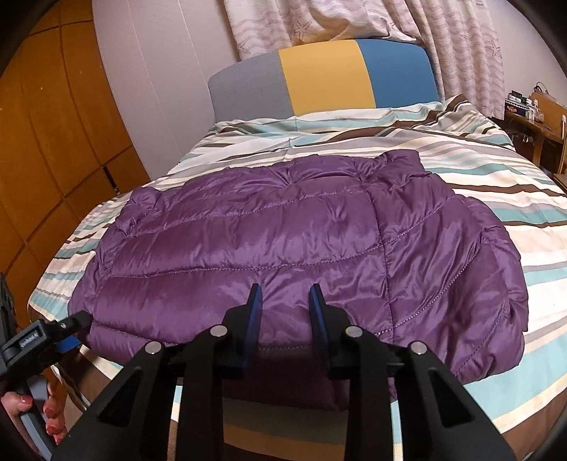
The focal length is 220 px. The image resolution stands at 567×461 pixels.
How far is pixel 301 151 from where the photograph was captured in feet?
1.42

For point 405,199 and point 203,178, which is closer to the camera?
point 405,199

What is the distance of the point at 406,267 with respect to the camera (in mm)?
129

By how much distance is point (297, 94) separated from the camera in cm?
83.6

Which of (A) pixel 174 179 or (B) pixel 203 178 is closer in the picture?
(B) pixel 203 178

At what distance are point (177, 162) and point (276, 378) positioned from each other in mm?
1726

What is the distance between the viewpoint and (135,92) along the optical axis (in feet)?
3.53

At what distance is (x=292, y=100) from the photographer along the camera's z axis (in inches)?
33.47

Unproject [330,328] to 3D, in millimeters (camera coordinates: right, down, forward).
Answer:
(18, 36, 80)

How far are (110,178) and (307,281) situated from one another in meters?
1.69

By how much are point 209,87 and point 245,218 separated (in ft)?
3.51

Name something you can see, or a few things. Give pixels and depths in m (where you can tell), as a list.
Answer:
- bed [460,149]: 0.280 m
- cluttered bedside table [534,116]

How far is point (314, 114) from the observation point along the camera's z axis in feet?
2.76

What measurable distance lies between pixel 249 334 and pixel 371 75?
3.625ft

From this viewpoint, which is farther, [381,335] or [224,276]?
[224,276]

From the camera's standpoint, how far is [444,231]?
13.2 cm

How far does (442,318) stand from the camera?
0.10 m

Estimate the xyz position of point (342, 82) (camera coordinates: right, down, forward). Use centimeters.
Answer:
(26.2, -69.8, 77.8)
